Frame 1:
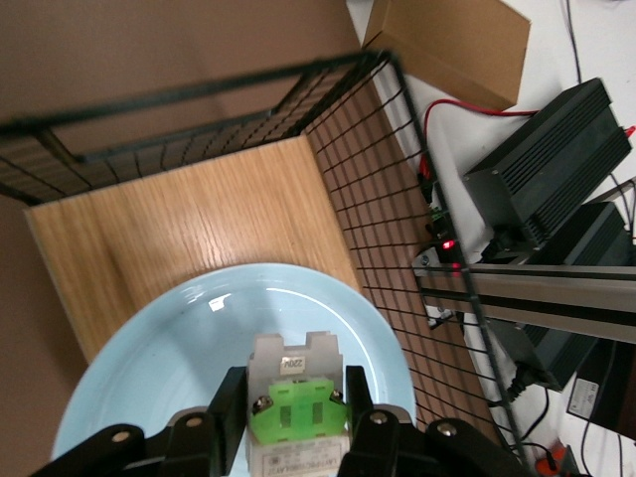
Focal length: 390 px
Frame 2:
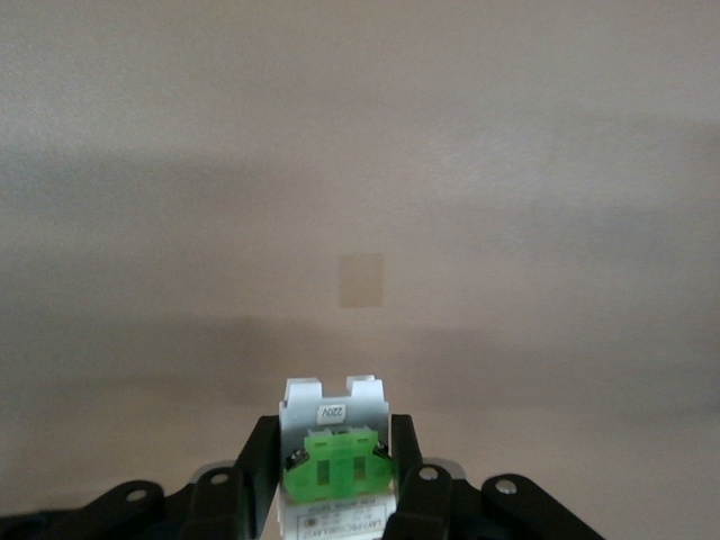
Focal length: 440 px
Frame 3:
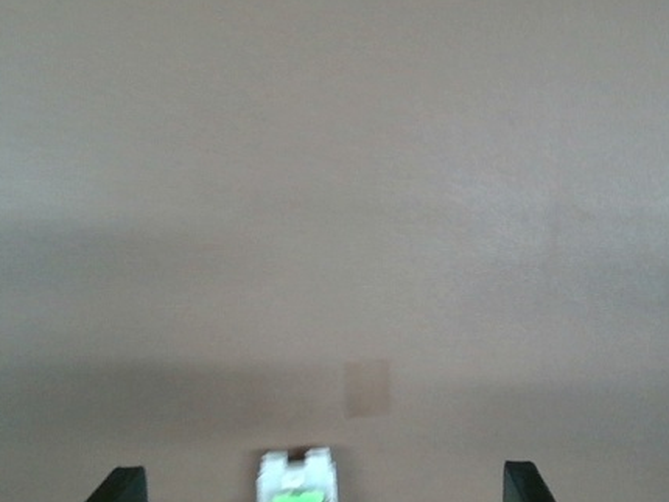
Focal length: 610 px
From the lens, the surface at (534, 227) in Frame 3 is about 0.316 meters away.
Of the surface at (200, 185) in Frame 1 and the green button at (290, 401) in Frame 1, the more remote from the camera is the surface at (200, 185) in Frame 1.
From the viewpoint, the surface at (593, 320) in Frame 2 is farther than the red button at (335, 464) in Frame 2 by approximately 0.111 meters.
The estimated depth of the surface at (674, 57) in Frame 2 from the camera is 0.223 meters.
